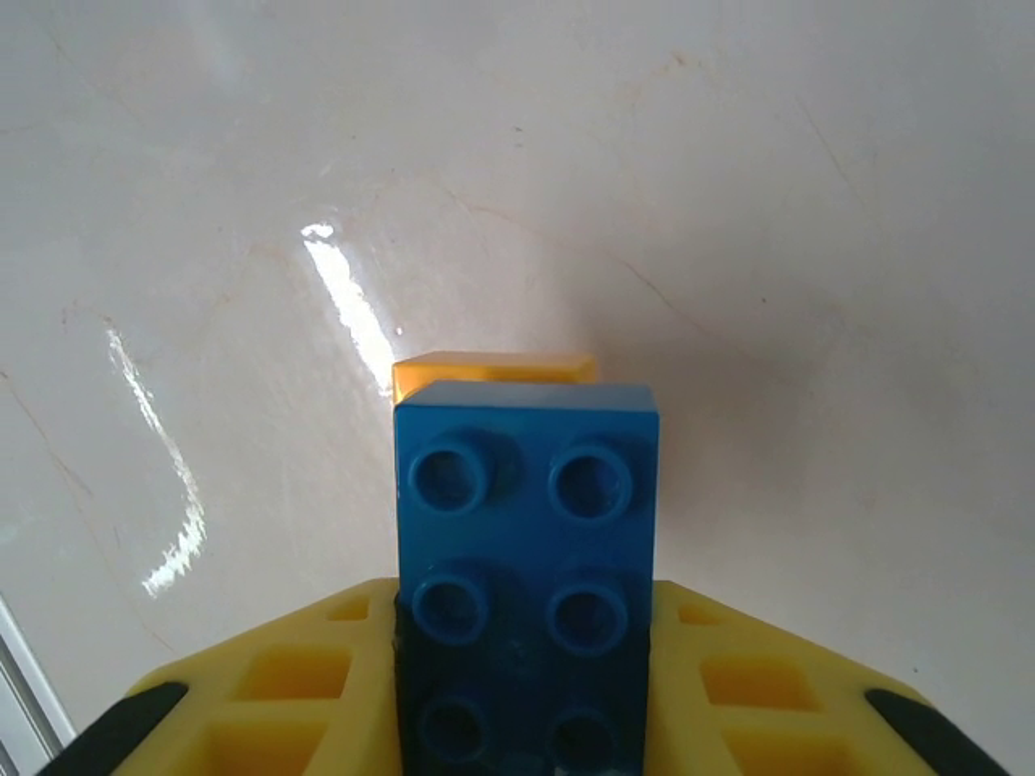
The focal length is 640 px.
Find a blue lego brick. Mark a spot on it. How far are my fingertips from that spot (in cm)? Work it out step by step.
Where the fingertips would meet: at (523, 615), depth ≈ 9.4 cm
Blue lego brick: at (529, 480), depth ≈ 7.3 cm
Ahead = object depth - fingertip depth = 7.3 - 9.4 = -2.1 cm
Right of the fingertips ≈ 0.0 cm
Down from the fingertips ≈ -2.3 cm
Distance = √(ahead² + right² + down²) = √((-2.1)² + 0.0² + (-2.3)²) = 3.1 cm
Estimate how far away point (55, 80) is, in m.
0.184
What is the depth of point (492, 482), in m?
0.073
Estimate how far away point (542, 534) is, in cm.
7.4
